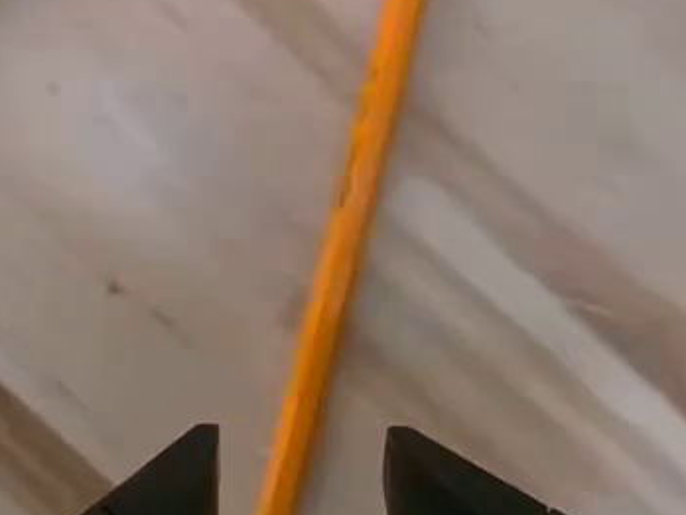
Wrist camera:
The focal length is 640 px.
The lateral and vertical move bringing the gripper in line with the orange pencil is one centimetre left and two centimetres down.
